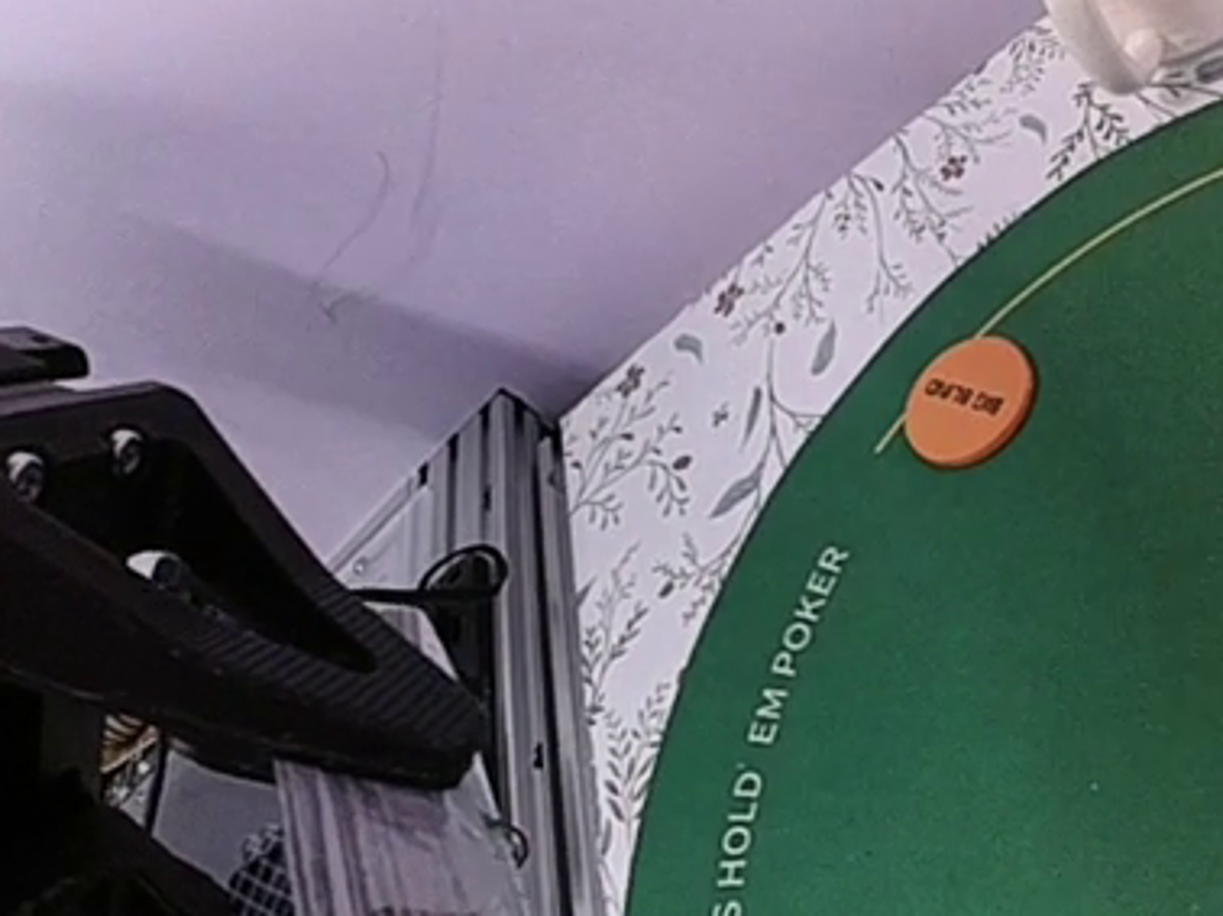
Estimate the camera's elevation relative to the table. 10.1 in
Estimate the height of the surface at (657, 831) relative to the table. 0.0 in
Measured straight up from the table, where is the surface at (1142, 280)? 0.0 in
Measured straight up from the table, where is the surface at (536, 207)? 2.5 in
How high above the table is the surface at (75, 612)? 9.3 in
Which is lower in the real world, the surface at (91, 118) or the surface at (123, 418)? the surface at (123, 418)
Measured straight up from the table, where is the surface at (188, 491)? 8.8 in
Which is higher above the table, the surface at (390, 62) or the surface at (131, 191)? the surface at (131, 191)
